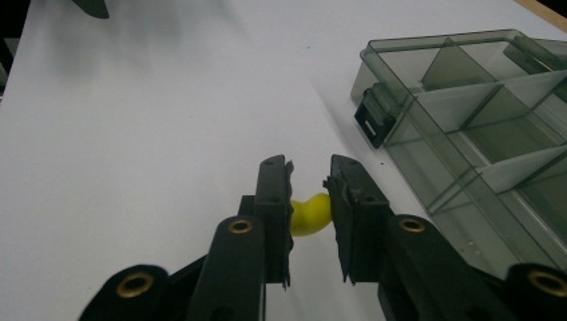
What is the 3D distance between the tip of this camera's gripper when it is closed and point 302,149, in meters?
0.063

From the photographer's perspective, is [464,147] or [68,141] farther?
[464,147]

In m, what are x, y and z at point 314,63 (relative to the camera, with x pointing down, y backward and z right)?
(-0.076, -0.228, 0.025)

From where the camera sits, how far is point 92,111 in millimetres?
173

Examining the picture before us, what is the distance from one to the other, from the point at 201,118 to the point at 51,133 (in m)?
0.082

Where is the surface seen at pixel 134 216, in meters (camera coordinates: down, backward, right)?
(0.026, -0.137, -0.070)

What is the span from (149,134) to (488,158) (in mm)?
208

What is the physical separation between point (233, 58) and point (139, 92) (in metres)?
0.072

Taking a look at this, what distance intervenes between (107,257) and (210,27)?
7.61 inches

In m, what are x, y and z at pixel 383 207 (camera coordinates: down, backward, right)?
(0.012, -0.072, 0.025)

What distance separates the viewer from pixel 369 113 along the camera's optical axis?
172 millimetres

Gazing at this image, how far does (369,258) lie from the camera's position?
0.246 ft

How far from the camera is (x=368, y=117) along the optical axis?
0.175 metres

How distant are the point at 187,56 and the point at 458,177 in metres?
0.191

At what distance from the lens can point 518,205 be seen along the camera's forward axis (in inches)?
6.50

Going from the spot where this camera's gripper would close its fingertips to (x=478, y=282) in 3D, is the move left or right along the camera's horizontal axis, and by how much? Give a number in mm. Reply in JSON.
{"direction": "right", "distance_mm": 26}

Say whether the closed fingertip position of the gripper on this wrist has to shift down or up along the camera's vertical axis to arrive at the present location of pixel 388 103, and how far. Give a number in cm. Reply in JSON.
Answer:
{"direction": "up", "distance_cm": 3.7}

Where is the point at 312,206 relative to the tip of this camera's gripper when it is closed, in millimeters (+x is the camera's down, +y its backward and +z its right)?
(8, 21, 0)

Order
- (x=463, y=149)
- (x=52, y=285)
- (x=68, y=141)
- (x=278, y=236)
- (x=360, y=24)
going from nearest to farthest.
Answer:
(x=278, y=236)
(x=52, y=285)
(x=68, y=141)
(x=463, y=149)
(x=360, y=24)

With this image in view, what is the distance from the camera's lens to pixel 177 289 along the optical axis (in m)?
0.061

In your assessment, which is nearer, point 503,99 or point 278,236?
point 278,236

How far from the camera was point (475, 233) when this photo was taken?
0.418 ft

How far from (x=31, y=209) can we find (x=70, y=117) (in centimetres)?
6.0

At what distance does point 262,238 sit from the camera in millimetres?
64

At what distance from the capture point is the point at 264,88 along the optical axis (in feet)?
0.665

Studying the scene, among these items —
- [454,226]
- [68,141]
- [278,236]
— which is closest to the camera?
[278,236]

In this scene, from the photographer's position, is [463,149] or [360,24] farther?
[360,24]
